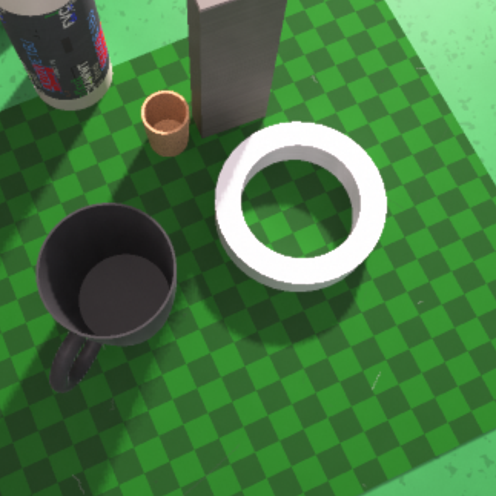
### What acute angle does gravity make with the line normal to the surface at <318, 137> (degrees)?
1

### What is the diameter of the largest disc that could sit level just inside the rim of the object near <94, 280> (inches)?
2.8

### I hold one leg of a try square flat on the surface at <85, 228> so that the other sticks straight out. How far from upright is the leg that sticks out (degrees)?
87

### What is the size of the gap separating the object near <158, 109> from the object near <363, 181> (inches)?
1.3

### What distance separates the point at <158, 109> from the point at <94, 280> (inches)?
4.7

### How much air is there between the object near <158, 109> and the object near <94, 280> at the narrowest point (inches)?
2.6

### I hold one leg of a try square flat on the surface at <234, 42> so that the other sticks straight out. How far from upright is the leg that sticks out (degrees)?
90

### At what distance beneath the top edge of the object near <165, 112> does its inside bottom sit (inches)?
1.3

